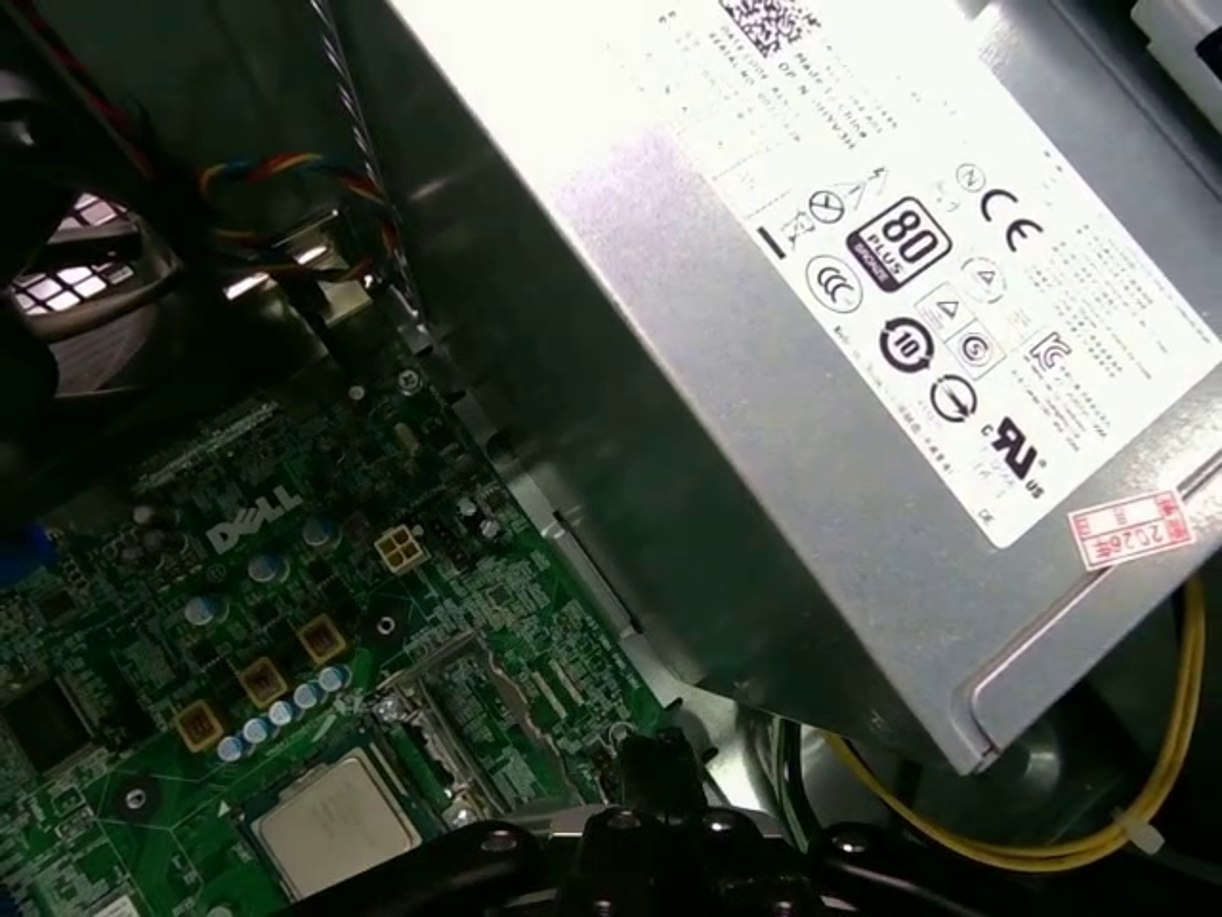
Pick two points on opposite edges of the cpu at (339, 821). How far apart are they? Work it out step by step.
True size ~ 3.4 cm
Edge pixels: (271, 859), (391, 793)
Size in the image = sqrt((391 - 271)**2 + (859 - 793)**2) = 137 px
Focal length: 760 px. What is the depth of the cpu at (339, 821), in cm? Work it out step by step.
Distance from the camera = focal length * true size / size in the image = 760 * 3.4 / 137 = 18.9 cm
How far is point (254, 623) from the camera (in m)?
0.207
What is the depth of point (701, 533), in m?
0.111
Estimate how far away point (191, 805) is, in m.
0.196
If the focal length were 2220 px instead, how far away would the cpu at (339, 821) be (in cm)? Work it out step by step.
Distance from the camera = focal length * true size / size in the image = 2220 * 3.4 / 137 = 55.1 cm
